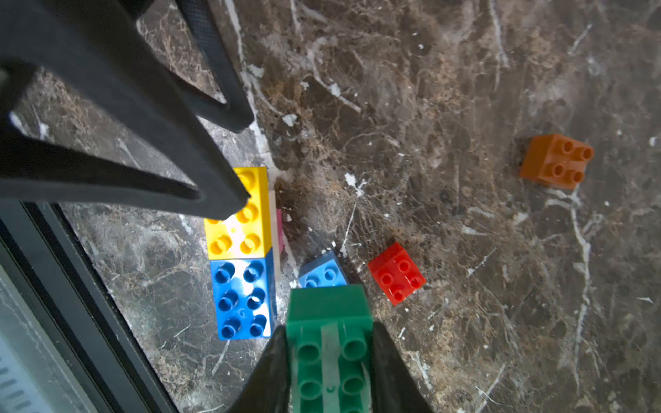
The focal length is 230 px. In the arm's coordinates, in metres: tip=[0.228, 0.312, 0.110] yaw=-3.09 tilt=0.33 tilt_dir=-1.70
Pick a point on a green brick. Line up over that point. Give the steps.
Green brick: pixel (329, 320)
Where the gripper would land: (331, 338)
Error right in the image ≈ -0.001 m
Error up in the image ≈ 0.013 m
Image right, in the arm's axes = (cos(yaw), sin(yaw)) = (cos(-3.09), sin(-3.09)) = (-0.999, -0.052)
Image up, in the arm's axes = (-sin(yaw), cos(yaw)) = (0.052, -0.999)
Move = error right × image right + error up × image up = -0.001 × (-0.999, -0.052) + 0.013 × (0.052, -0.999) = (0.002, -0.013) m
Target = tip + move = (0.228, 0.312) + (0.002, -0.013) = (0.230, 0.299) m
Length of the move = √(0.002² + (-0.013)²) = 0.013 m
Lined up before moving (within 0.02 m)? 0.013 < 0.02, so yes
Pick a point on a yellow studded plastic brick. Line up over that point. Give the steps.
Yellow studded plastic brick: pixel (239, 235)
Where the gripper would land: (331, 338)
Error right in the image ≈ -0.049 m
Error up in the image ≈ 0.030 m
Image right, in the arm's axes = (cos(yaw), sin(yaw)) = (cos(-3.09), sin(-3.09)) = (-0.999, -0.052)
Image up, in the arm's axes = (-sin(yaw), cos(yaw)) = (0.052, -0.999)
Move = error right × image right + error up × image up = -0.049 × (-0.999, -0.052) + 0.030 × (0.052, -0.999) = (0.051, -0.027) m
Target = tip + move = (0.228, 0.312) + (0.051, -0.027) = (0.279, 0.285) m
Length of the move = √(0.051² + (-0.027)²) = 0.058 m
Lined up before moving (within 0.02 m)? 0.058 ≥ 0.02, so no
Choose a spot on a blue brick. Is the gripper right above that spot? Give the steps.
Blue brick: pixel (242, 278)
Where the gripper would land: (331, 338)
Error right in the image ≈ -0.049 m
Error up in the image ≈ 0.007 m
Image right, in the arm's axes = (cos(yaw), sin(yaw)) = (cos(-3.09), sin(-3.09)) = (-0.999, -0.052)
Image up, in the arm's axes = (-sin(yaw), cos(yaw)) = (0.052, -0.999)
Move = error right × image right + error up × image up = -0.049 × (-0.999, -0.052) + 0.007 × (0.052, -0.999) = (0.049, -0.004) m
Target = tip + move = (0.228, 0.312) + (0.049, -0.004) = (0.277, 0.308) m
Length of the move = √(0.049² + (-0.004)²) = 0.049 m
Lined up (within 0.02 m)? 0.049 ≥ 0.02, so no
